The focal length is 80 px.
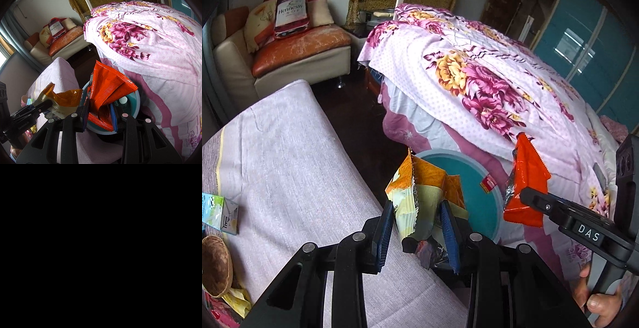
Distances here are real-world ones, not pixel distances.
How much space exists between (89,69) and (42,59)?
2.472ft

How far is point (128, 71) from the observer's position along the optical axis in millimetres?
307

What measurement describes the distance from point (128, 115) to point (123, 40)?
21.5 centimetres

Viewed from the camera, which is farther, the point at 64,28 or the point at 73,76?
the point at 64,28

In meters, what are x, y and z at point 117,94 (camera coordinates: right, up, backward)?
(0.025, -0.019, -0.107)

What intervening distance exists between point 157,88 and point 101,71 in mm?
176

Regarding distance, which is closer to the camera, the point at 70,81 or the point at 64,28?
the point at 70,81

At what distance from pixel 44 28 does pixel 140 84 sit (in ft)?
5.679

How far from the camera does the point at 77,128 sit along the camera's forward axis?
6.5 centimetres

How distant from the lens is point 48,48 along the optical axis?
1.077 metres

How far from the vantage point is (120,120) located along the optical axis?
7.4cm

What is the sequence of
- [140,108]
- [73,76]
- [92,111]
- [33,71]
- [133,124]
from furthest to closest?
[33,71], [73,76], [140,108], [92,111], [133,124]

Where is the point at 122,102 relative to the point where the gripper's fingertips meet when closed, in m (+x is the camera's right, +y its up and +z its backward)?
(0.114, -0.072, -0.245)

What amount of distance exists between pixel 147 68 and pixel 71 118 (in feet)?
0.668

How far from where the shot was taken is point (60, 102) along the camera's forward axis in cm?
15.7

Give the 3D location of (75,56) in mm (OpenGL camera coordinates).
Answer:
(-435, 457, -1311)

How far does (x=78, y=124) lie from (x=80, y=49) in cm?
121.3

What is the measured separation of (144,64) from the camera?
18.5cm

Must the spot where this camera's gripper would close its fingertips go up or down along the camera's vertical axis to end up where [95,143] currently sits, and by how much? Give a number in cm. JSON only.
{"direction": "down", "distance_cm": 18.1}

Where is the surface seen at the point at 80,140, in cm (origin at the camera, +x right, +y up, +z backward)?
(-5.6, -17.3, -17.2)

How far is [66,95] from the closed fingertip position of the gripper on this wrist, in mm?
96

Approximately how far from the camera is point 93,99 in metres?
0.117

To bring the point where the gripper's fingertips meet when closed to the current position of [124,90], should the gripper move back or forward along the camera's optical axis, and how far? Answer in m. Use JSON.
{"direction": "back", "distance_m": 0.021}

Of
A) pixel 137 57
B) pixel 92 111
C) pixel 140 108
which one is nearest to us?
pixel 92 111

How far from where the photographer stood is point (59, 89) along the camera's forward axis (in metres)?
0.299

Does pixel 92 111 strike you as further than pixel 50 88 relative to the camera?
No

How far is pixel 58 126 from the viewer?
65mm
